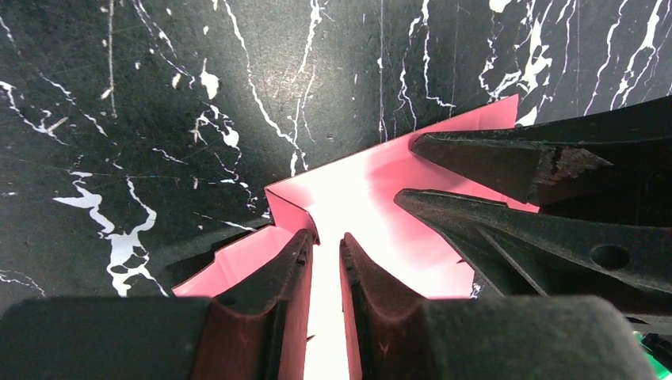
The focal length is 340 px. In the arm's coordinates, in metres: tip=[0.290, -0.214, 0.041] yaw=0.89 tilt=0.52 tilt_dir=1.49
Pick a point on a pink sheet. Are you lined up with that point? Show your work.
Pink sheet: at (332, 201)
Spot straight below the gripper: (305, 207)
Offset right in the image ≈ 0.014 m
Offset up in the image ≈ -0.001 m
Image right, in the arm's axes = (cos(yaw), sin(yaw)) = (cos(0.89), sin(0.89)) = (0.629, 0.777)
Image up, in the arm's axes = (-sin(yaw), cos(yaw)) = (-0.777, 0.629)
Move = offset right · image right + offset up · image up = 0.014 · (0.629, 0.777) + (-0.001) · (-0.777, 0.629) = (0.010, 0.010) m
Goal = tip + move = (0.290, -0.214) + (0.010, 0.010) = (0.300, -0.204) m
Distance to move = √(0.010² + 0.010²) = 0.014 m
Lined up (within 0.02 m)? 0.014 < 0.02, so yes
